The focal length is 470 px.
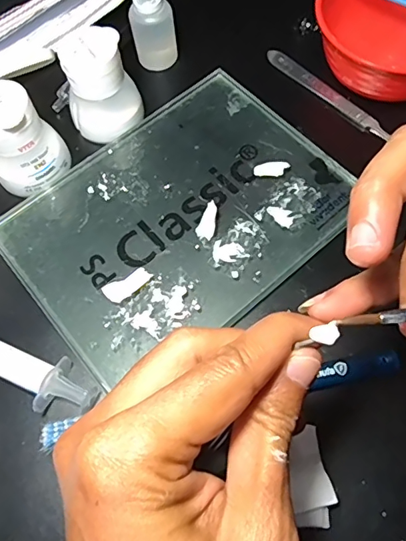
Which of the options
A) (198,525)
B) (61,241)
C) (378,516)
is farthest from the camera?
(61,241)

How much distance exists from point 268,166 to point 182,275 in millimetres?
92

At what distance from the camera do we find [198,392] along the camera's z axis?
0.143 metres

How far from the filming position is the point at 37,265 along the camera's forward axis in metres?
0.292

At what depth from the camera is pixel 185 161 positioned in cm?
31.6

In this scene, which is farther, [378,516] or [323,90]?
[323,90]

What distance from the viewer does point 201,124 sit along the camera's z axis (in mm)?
330

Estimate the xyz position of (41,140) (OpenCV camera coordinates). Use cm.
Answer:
(-10.1, -8.2, 29.4)

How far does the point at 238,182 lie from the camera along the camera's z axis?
309 mm

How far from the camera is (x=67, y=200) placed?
309mm

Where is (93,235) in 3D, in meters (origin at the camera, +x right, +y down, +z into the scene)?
(-0.069, -0.022, 0.298)

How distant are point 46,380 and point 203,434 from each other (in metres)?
0.141

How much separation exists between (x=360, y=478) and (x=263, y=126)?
0.732 feet

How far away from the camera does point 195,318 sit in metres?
0.272

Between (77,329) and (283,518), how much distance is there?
167mm

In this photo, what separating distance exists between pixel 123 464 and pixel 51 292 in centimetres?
17.4

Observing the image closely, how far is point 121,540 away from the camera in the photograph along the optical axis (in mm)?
127

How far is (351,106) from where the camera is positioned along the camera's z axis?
1.085 feet

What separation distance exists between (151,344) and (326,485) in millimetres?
114

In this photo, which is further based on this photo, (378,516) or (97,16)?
(97,16)

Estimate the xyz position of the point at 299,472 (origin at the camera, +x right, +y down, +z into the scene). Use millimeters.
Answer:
(48, 101, 241)

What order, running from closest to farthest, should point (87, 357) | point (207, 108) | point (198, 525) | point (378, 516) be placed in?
point (198, 525), point (378, 516), point (87, 357), point (207, 108)
